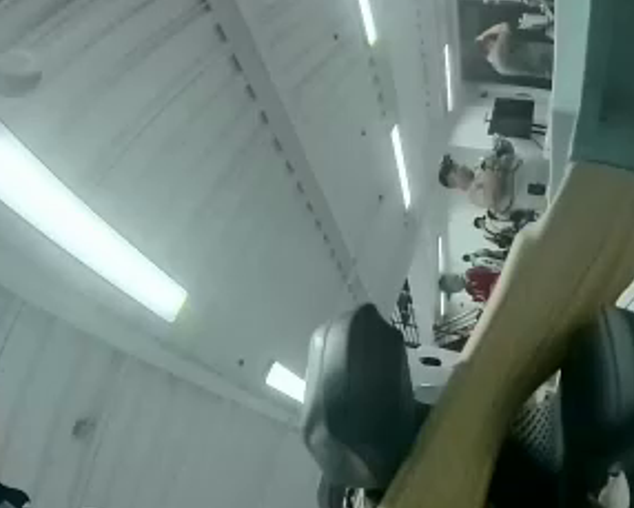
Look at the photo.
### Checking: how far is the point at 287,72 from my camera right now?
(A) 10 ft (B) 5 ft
(A)

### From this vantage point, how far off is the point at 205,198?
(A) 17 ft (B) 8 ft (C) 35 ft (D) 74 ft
(B)

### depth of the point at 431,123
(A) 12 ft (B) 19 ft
(B)

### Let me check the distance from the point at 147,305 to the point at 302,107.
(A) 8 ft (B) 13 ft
(A)

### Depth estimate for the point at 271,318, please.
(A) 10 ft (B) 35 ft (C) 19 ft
(A)

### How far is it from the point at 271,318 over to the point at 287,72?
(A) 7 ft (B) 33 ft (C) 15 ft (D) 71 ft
(A)

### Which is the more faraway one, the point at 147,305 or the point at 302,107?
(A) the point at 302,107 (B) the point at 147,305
(A)

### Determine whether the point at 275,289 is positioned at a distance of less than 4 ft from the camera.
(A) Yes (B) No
(B)

